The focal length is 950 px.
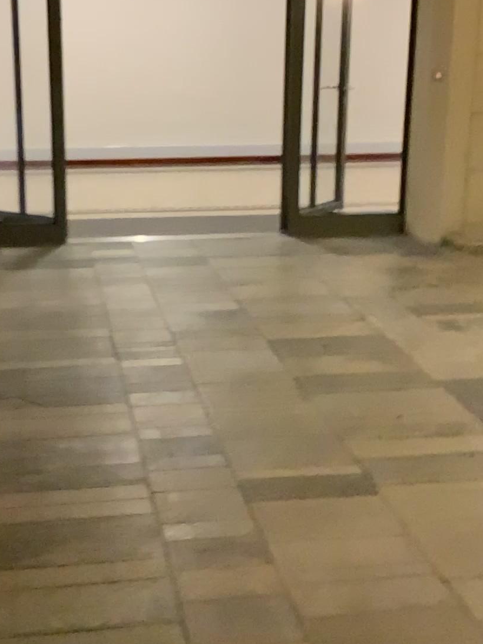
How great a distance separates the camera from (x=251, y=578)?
2736 mm

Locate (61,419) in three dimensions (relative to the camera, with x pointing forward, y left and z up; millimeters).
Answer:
(3717, 705, -383)

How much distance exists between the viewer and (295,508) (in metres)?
3.13

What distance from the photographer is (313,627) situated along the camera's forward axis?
254 centimetres

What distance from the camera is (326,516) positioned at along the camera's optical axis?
3.09 m

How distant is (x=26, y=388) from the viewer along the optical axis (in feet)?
13.1

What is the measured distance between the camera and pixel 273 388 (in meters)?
4.11

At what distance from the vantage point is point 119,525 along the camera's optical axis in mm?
2978

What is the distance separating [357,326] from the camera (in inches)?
196

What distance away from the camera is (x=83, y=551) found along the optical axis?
111 inches
